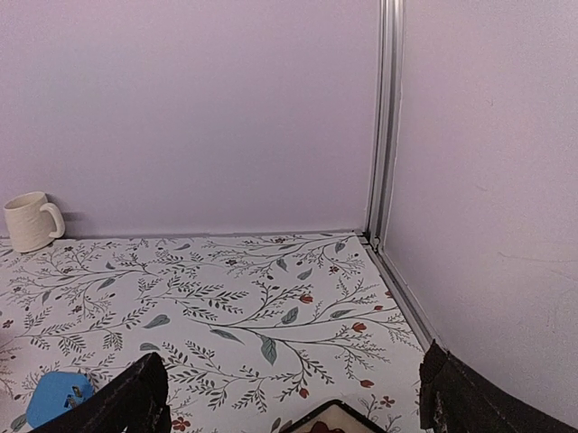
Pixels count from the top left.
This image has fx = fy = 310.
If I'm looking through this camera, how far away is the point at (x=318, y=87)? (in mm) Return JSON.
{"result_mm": 456}
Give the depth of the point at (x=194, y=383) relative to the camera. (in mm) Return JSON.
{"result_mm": 237}
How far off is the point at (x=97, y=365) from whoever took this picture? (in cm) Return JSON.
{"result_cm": 23.8}
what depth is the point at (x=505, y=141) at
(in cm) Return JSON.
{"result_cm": 23.1}
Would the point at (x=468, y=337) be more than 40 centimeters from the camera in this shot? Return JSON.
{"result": false}
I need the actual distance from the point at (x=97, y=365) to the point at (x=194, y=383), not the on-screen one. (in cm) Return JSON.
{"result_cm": 10.6}
